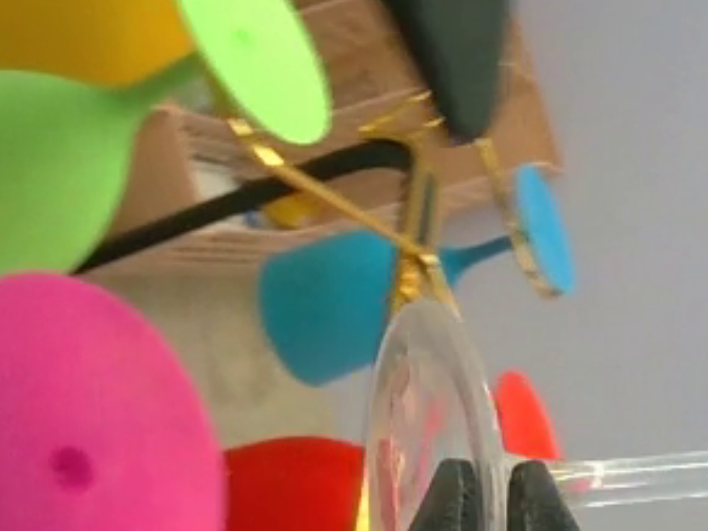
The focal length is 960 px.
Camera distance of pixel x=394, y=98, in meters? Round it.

0.78 meters from the camera.

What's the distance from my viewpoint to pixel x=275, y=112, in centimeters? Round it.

It's roughly 30 centimeters from the lens.

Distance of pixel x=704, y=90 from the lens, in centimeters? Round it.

That's 76 centimeters.

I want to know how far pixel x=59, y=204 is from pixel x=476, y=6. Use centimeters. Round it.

About 20 centimeters.

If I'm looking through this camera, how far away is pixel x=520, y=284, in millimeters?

It's 826 millimeters away.

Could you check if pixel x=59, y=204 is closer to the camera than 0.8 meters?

yep

